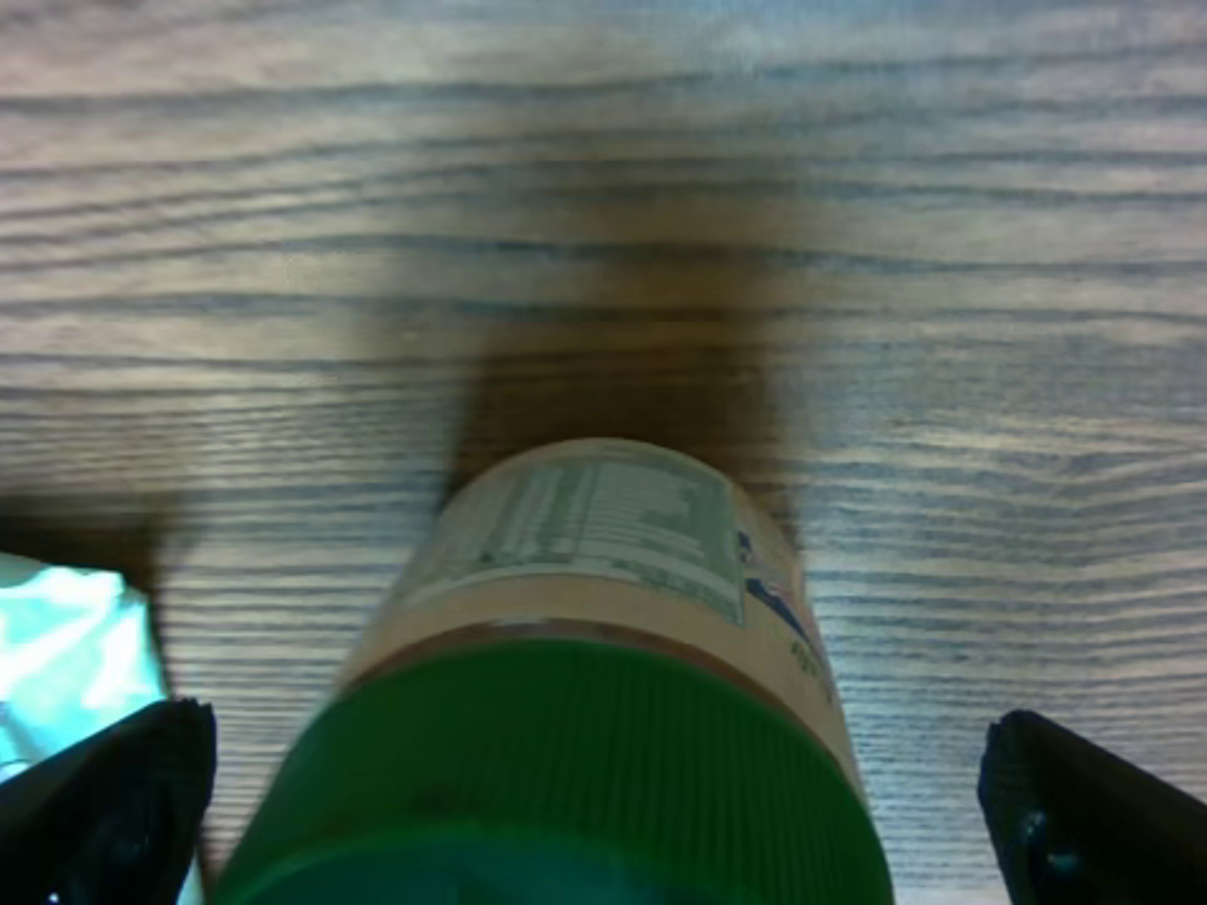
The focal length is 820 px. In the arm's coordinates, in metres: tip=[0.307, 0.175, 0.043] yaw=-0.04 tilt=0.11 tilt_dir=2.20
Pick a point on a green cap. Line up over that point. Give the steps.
Green cap: at (534, 770)
Going straight down, the gripper lands at: (616, 556)
Offset right in the picture ≈ -0.003 m
Offset up in the picture ≈ 0.020 m (as if seen from straight overhead; perspective puts the point's pixel below the landing spot)
Picture right, in the arm's axes = (cos(yaw), sin(yaw)) = (cos(-0.04), sin(-0.04)) = (0.999, -0.040)
Picture up, in the arm's axes = (-sin(yaw), cos(yaw)) = (0.040, 0.999)
Move = offset right × picture right + offset up × picture up = -0.003 × (0.999, -0.040) + 0.020 × (0.040, 0.999) = (-0.002, 0.020) m
Goal = tip + move = (0.307, 0.175) + (-0.002, 0.020) = (0.305, 0.195) m
Length of the move = √((-0.002)² + 0.020²) = 0.02010 m
Already lined up (within 0.02 m)? 0.02010 ≥ 0.02, so no
